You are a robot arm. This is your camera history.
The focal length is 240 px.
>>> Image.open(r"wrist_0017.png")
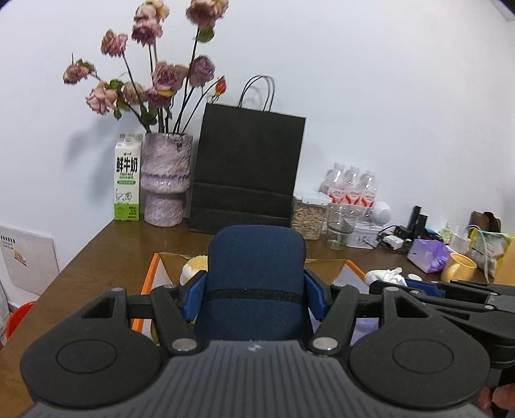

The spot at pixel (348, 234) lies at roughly 65.9 cm from the camera.
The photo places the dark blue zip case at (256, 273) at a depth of 13.0 cm.
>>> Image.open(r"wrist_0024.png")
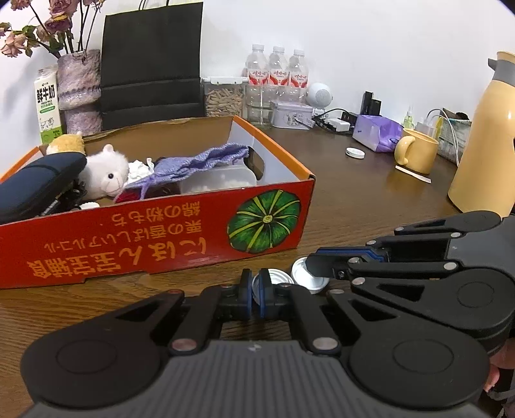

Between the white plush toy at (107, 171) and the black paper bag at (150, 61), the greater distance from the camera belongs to the black paper bag.
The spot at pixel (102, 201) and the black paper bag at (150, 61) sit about 39.8 cm from each other.
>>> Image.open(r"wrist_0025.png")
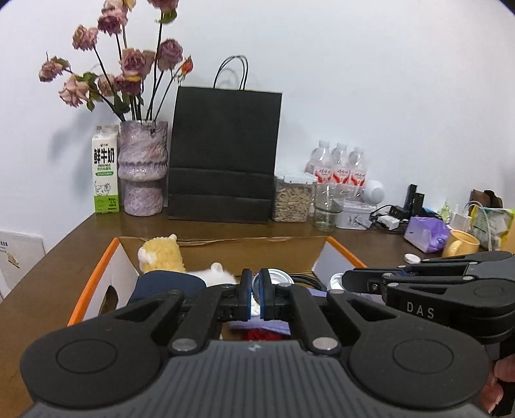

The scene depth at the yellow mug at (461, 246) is 41.3 cm.
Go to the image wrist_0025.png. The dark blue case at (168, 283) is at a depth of 21.4 cm.
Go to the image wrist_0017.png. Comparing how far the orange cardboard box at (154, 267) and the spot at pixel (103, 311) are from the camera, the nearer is the spot at pixel (103, 311).
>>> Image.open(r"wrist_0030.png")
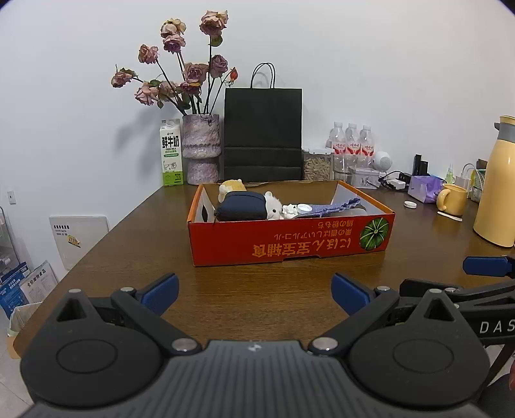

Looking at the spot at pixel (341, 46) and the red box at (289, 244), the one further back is the spot at pixel (341, 46).
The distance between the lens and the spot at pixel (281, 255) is 35.3 cm.
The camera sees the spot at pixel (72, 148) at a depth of 83.4 cm.
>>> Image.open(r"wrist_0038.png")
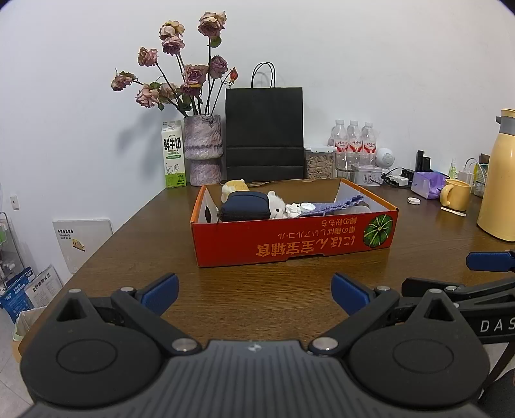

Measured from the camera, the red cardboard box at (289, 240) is 34.2 cm away.
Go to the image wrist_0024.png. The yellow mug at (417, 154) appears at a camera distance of 42.1 cm.
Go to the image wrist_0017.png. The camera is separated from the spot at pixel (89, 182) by 64.1 cm.
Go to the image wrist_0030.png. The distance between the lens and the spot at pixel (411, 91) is 77.6 cm.
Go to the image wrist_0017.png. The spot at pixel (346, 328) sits 6.7 cm from the camera.
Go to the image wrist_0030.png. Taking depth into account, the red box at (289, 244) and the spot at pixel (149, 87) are 60.9 cm apart.
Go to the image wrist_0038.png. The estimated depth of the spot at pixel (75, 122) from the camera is 79.6 cm.
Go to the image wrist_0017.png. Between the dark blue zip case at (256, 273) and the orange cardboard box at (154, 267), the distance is 22.4 cm.
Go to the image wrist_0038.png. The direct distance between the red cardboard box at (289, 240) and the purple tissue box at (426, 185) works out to 59.9 cm.
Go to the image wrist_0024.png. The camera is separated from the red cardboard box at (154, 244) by 15.9 cm.
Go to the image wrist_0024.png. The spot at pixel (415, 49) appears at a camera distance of 62.8 cm.
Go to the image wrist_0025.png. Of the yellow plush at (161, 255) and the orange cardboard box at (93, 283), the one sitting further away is the yellow plush.
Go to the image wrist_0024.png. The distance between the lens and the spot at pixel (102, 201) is 25.5 cm.
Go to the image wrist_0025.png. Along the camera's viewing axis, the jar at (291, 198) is 61.4 cm out.
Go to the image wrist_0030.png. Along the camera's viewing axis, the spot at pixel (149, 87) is 59.0 cm out.
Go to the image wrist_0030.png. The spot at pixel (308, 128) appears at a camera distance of 84.7 cm.
